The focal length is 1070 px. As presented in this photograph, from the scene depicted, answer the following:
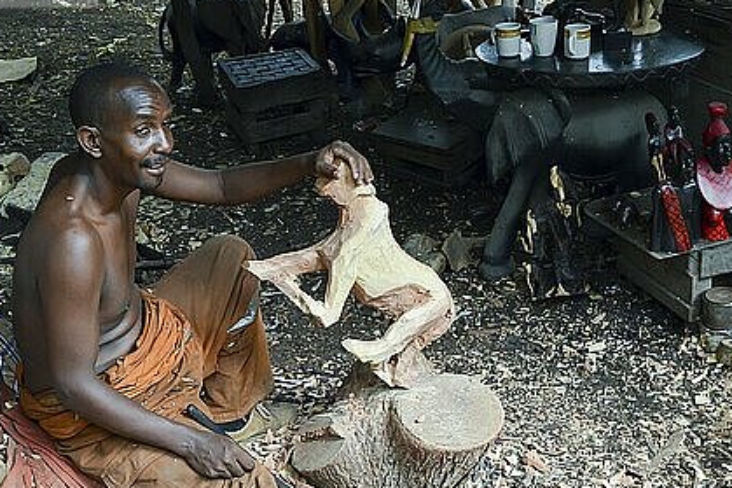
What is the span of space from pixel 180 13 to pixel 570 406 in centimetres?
410

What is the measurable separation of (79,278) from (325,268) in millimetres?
829

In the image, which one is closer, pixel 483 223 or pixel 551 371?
pixel 551 371

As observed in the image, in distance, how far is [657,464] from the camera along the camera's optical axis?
12.4 feet

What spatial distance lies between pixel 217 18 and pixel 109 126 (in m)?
4.28

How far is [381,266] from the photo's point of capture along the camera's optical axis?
3.40 metres

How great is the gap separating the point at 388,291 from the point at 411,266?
0.12 meters

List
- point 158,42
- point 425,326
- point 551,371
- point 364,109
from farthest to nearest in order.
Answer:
point 158,42 > point 364,109 > point 551,371 > point 425,326

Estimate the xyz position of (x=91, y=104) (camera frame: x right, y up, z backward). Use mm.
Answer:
(-750, 382, -2910)

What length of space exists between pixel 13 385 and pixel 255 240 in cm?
205

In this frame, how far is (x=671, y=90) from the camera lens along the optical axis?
212 inches

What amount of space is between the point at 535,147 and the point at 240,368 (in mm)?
1871

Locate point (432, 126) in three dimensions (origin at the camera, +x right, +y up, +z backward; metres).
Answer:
(0.36, 0.64, -5.79)

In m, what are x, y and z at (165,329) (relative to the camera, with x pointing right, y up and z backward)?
(-0.63, -0.27, -3.35)

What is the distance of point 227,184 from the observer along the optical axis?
139 inches

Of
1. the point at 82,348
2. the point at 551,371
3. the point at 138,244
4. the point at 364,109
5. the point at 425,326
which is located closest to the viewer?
the point at 82,348

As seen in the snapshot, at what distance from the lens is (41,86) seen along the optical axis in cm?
770

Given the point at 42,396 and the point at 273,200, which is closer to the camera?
the point at 42,396

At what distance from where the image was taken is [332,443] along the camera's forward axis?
3410 mm

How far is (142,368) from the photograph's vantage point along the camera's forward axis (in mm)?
3213

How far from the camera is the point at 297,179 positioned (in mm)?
3434

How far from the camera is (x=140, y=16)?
31.2 ft

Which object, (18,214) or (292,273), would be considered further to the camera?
(18,214)
